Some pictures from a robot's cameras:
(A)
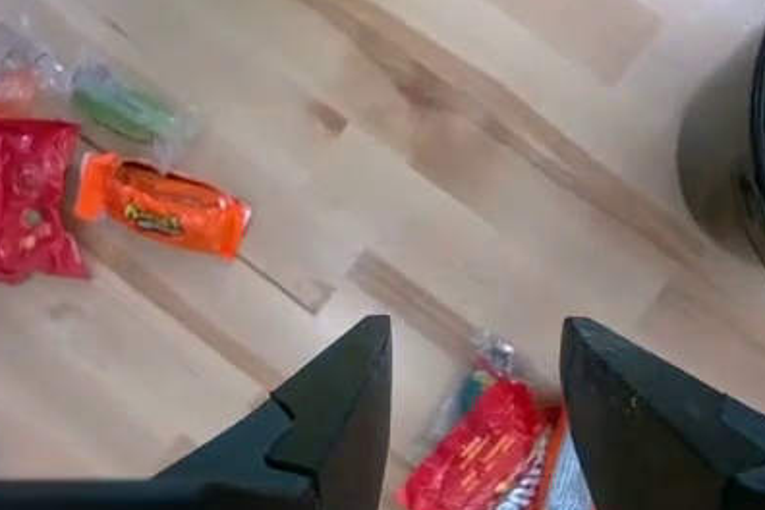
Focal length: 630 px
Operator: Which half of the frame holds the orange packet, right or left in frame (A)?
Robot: left
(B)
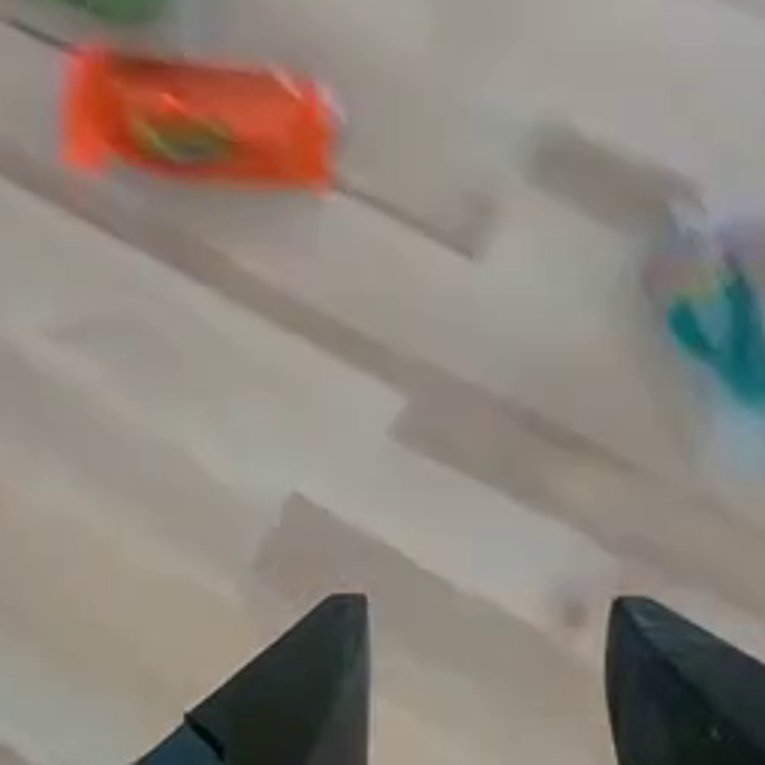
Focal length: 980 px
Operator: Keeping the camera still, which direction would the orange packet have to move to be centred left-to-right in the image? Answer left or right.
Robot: right
